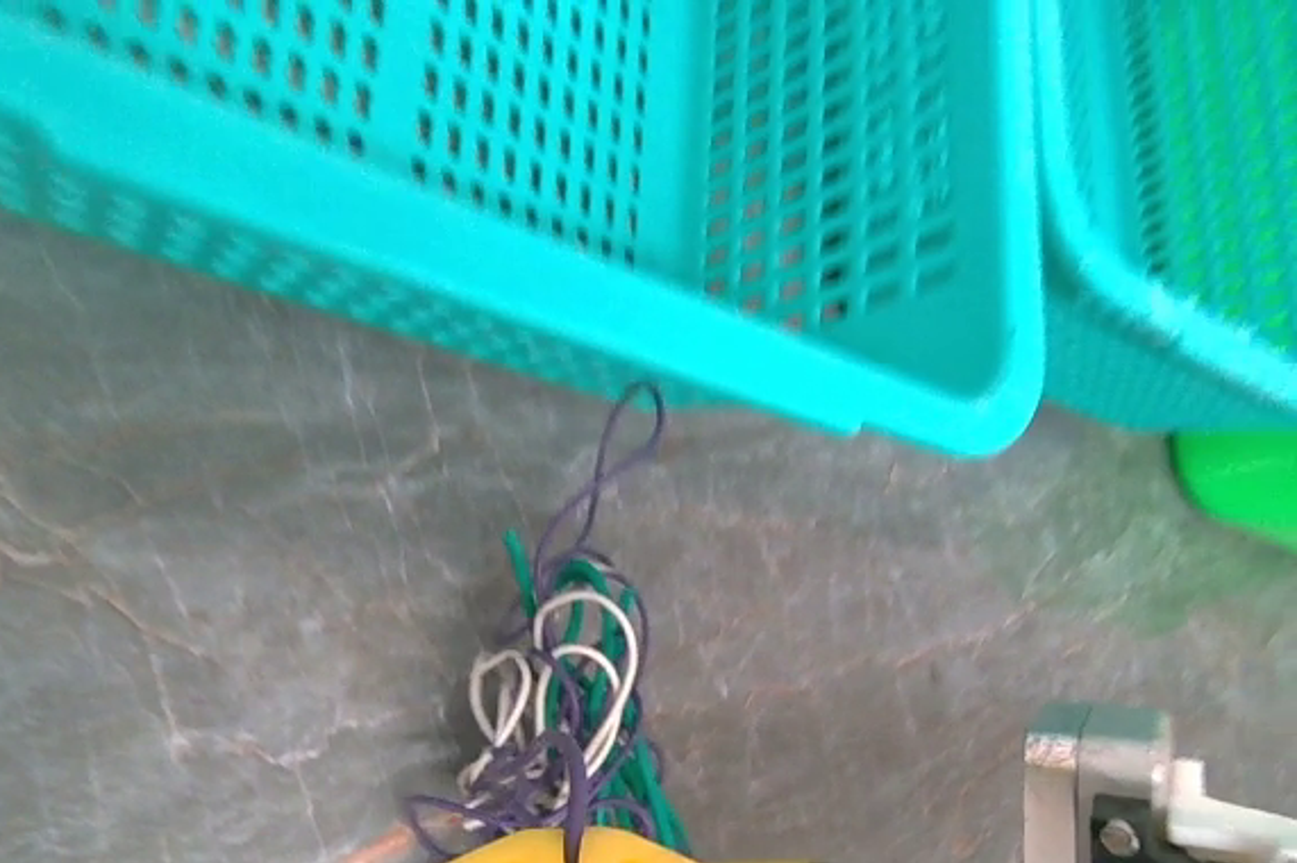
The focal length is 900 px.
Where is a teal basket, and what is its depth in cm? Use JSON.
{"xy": [755, 203], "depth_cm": 26.9}
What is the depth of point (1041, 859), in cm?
16.1
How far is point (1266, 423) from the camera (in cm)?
33.6
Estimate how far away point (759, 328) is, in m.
0.159
